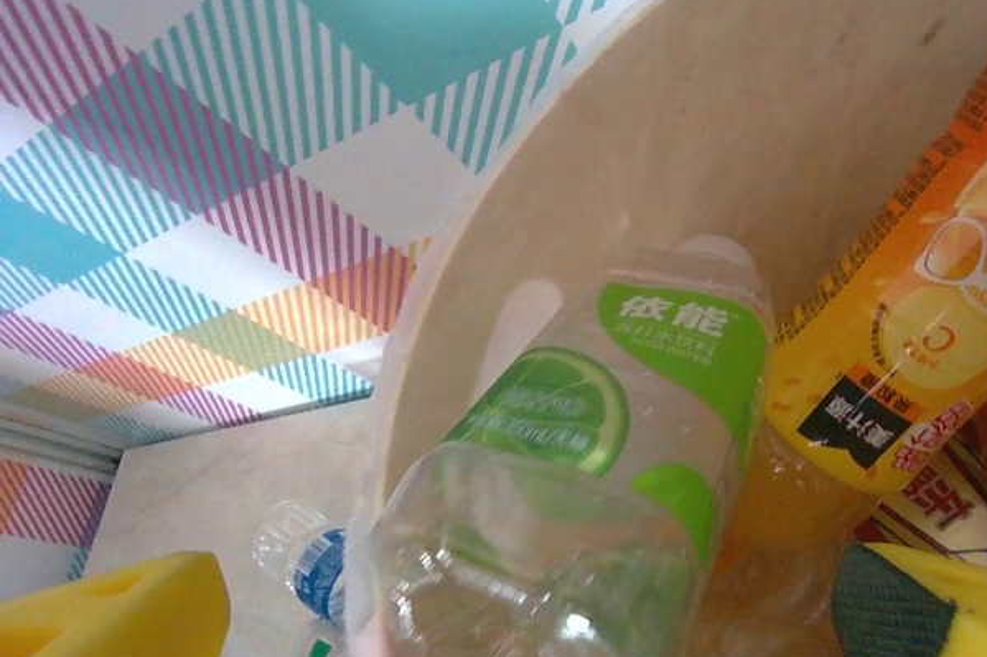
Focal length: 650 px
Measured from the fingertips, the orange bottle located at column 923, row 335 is 136 mm away.
